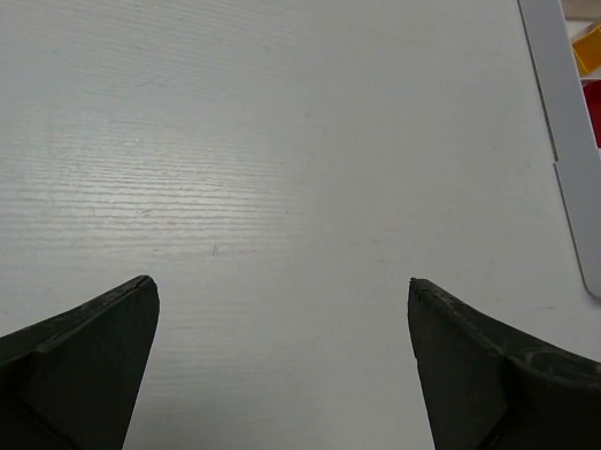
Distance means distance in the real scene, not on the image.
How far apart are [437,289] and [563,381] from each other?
0.067m

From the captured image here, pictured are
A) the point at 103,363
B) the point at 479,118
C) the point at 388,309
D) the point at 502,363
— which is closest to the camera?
the point at 502,363

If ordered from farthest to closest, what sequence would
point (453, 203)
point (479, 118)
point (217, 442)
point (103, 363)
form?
point (479, 118)
point (453, 203)
point (217, 442)
point (103, 363)

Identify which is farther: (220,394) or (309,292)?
(309,292)

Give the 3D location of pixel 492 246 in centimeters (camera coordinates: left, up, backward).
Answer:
(-16.3, -1.8, -38.2)

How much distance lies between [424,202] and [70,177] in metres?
0.254

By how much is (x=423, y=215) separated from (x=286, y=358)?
0.513ft

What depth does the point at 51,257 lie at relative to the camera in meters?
0.256

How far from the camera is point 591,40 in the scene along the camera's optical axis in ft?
1.347

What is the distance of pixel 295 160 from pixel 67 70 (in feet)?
0.510

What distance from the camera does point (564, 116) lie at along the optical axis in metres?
0.412

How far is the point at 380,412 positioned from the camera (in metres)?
0.319

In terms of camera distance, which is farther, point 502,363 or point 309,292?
point 309,292

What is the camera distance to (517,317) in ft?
1.250

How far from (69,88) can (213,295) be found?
0.506 ft

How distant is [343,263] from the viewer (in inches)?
12.82

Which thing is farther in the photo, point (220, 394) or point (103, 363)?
point (220, 394)

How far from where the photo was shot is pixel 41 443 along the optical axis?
8.3 centimetres

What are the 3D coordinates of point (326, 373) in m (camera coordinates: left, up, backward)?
(-0.018, -0.103, -0.309)

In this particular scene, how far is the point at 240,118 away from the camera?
313mm

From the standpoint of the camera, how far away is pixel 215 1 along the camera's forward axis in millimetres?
319

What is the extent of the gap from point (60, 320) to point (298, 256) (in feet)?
0.714

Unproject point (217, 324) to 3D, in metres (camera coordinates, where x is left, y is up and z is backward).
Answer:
(0.053, -0.063, -0.286)
